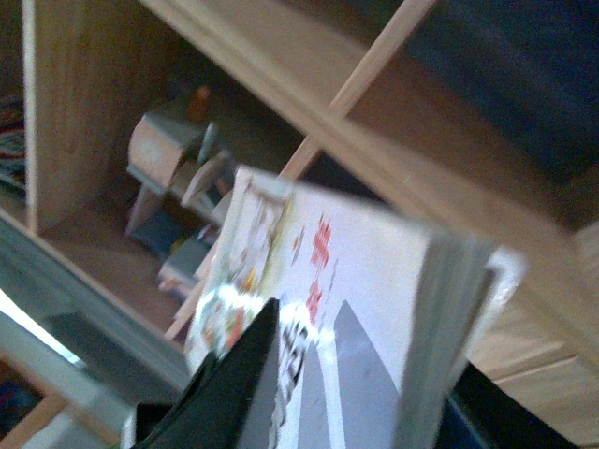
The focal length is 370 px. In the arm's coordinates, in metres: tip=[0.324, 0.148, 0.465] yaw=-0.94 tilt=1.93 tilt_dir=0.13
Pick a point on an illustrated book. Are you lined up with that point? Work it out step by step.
Illustrated book: at (309, 270)
Going straight down, the gripper lands at: (338, 320)
Gap right in the image ≈ 0.006 m, ignoring height (the point only appears left of the landing spot because of the viewpoint)
Gap up in the image ≈ 0.023 m
Image right, in the arm's axes = (cos(yaw), sin(yaw)) = (cos(-0.94), sin(-0.94)) = (0.590, -0.808)
Image up, in the arm's axes = (-sin(yaw), cos(yaw)) = (0.808, 0.590)
Move = gap right · image right + gap up · image up = 0.006 · (0.590, -0.808) + 0.023 · (0.808, 0.590) = (0.022, 0.009) m
Goal = tip + move = (0.324, 0.148) + (0.022, 0.009) = (0.346, 0.157) m
Distance to move = √(0.022² + 0.009²) = 0.024 m
Lined up (within 0.02 m)? 0.024 ≥ 0.02, so no
